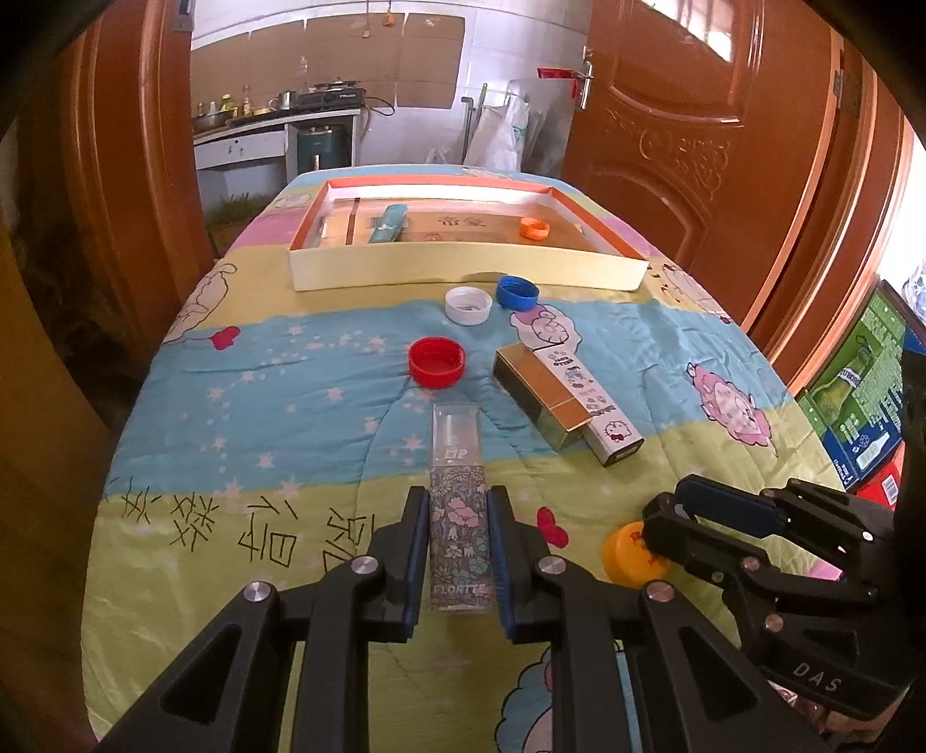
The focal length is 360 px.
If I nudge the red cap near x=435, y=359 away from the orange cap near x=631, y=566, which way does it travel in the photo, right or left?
Left
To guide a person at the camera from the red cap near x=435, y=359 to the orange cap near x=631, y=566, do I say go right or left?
Right
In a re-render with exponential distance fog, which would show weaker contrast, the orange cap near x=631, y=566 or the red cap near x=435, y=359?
The red cap
